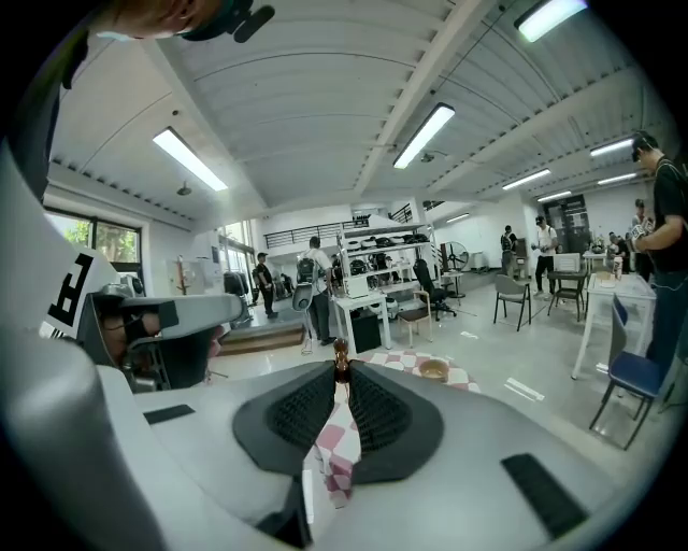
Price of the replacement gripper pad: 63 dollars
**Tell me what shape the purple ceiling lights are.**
They're white, not purple, and are long rectangles.

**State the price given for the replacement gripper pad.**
63 dollars

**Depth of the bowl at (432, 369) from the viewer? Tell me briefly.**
Looks like 0.52 m.

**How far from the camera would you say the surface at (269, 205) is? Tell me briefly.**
Its depth is about 2.96 m.

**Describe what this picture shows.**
A wide-angle view past a gripper's jaws shows a checked cloth with a bowl on it, in a bright white room with several people, tables, chairs and shelves.

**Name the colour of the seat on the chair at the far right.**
Blue

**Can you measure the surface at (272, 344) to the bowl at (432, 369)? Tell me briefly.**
roughly 2.79 m

